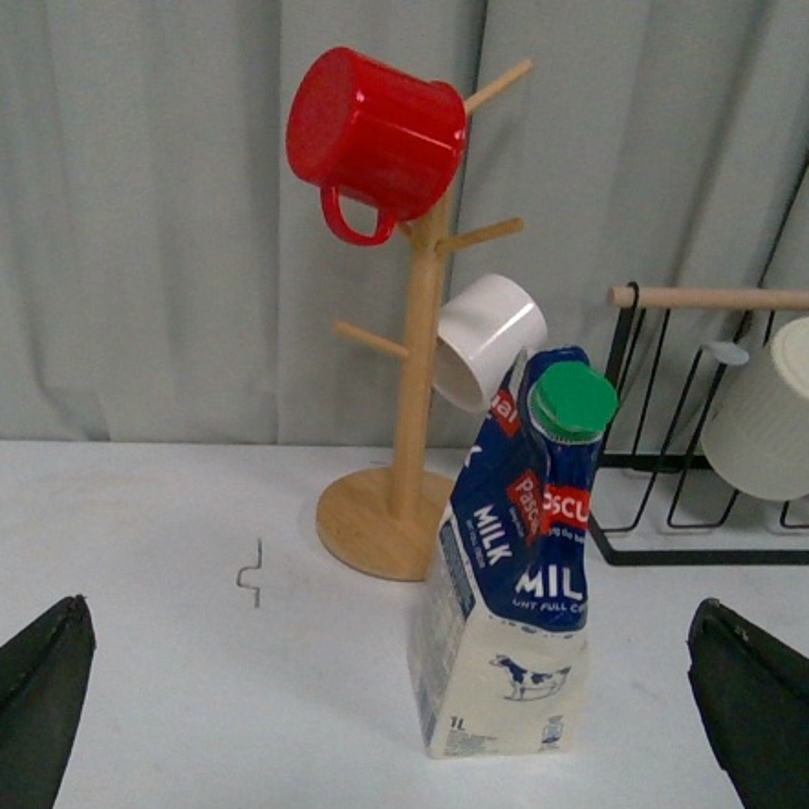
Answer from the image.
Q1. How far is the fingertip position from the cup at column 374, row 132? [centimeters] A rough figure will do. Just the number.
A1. 30

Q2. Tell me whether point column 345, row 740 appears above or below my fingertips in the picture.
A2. below

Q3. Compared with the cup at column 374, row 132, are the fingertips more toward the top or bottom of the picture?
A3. bottom

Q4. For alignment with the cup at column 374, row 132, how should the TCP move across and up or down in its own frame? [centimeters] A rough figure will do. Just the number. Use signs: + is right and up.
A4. [2, 3]

